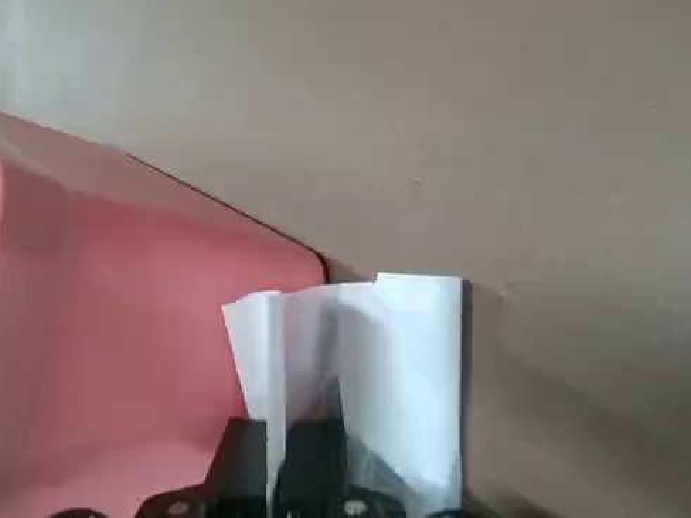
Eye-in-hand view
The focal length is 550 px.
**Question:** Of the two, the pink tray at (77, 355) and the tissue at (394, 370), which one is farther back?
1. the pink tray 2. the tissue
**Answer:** 2

